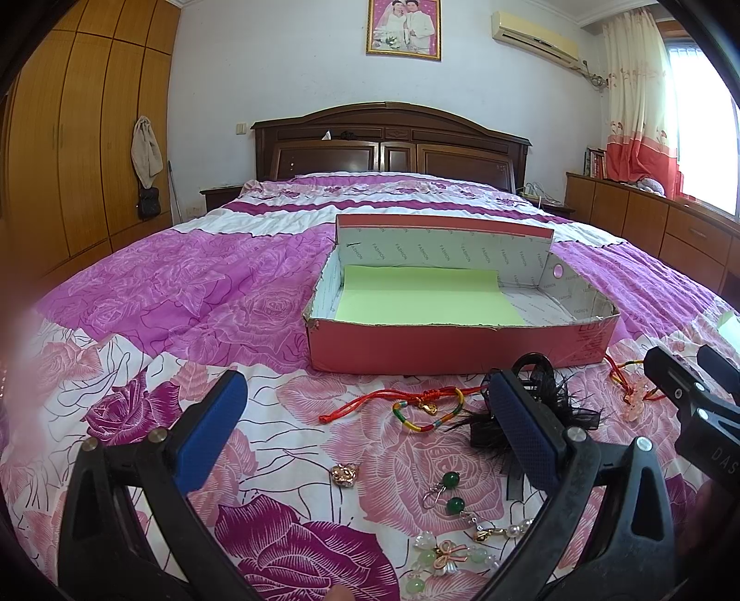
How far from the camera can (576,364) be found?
7.59 inches

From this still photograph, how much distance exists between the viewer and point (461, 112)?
1.649m

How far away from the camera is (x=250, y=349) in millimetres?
217

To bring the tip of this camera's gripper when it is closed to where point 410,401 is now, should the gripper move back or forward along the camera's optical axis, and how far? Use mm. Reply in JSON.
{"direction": "forward", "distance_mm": 46}

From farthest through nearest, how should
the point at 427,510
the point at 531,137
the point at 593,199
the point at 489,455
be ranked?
the point at 531,137 > the point at 593,199 > the point at 489,455 > the point at 427,510

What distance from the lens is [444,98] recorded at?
5.284 ft

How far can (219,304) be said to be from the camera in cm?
29.0

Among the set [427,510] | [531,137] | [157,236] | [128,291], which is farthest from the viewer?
[531,137]

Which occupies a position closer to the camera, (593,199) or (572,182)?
(593,199)

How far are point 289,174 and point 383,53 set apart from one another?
1.125 m

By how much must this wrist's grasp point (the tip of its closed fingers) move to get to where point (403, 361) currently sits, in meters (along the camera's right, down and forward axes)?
(0.027, 0.011, 0.063)

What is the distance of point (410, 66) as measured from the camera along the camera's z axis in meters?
1.506

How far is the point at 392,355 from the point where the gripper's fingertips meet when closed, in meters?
0.064

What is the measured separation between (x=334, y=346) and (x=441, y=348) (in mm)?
73

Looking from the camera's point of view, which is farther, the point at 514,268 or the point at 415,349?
the point at 514,268

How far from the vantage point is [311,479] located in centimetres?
12.0

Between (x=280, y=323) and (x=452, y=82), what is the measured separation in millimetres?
2138

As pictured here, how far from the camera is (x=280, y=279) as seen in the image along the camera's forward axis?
0.340m

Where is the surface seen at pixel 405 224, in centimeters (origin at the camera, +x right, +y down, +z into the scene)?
(4.4, -7.8, 30.7)

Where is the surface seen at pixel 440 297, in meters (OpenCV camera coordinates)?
(0.084, 0.002, 0.311)

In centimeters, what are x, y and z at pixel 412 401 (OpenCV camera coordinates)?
(3.1, 7.0, 17.7)

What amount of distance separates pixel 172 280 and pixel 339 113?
1818mm

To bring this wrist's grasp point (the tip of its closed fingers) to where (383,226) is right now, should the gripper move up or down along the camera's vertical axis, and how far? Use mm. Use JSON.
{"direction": "up", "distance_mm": 111}

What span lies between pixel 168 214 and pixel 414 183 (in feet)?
6.386

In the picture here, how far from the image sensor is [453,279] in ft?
1.082

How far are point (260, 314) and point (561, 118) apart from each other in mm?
2606

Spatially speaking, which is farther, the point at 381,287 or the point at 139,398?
the point at 381,287
